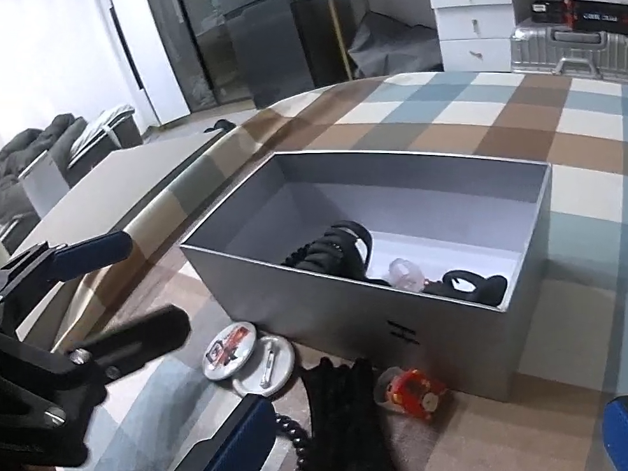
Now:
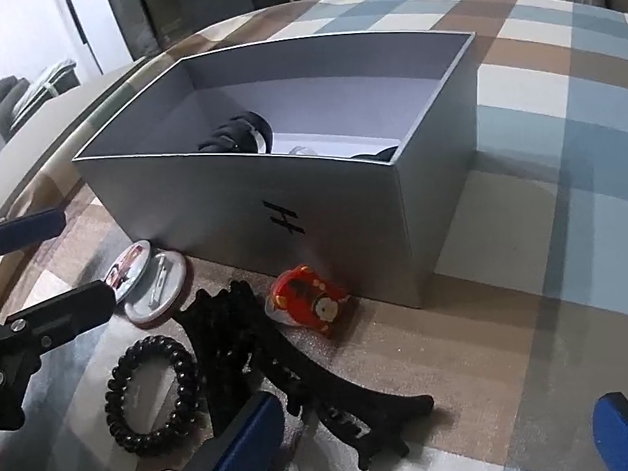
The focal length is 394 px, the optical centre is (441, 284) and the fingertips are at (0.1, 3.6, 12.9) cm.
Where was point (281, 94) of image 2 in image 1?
[376, 199]
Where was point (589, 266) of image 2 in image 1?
out of view
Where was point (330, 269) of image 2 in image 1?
[431, 368]
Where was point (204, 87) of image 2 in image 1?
[296, 181]
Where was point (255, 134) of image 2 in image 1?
[358, 241]
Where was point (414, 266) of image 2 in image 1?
[505, 371]
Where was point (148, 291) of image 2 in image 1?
[257, 370]
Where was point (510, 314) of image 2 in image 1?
[577, 406]
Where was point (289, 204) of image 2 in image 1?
[410, 325]
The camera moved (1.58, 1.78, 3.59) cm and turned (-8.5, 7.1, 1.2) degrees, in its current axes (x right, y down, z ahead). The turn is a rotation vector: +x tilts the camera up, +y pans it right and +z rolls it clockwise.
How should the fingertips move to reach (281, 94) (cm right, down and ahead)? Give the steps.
In image 1: (376, 199)
Lens distortion: too large to triangulate
Depth ~ 18.5 cm
Right of the camera ~ -8.8 cm
Down from the camera ~ -10.4 cm
From the fingertips = (right, down, depth) - fingertips = (-8.8, -10.4, 18.5) - (0.1, 3.6, 12.9) = (-8.9, -14.0, 5.6) cm
Would the fingertips close on that exact spot? no
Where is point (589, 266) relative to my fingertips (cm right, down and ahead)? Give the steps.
In image 1: out of view, so can't triangulate
Depth ~ 14.7 cm
Right of the camera ~ 5.8 cm
Down from the camera ~ -0.7 cm
From the fingertips = (right, down, depth) - fingertips = (5.8, -0.7, 14.7) - (0.1, 3.6, 12.9) = (5.7, -4.3, 1.8) cm
Would the fingertips close on that exact spot? no
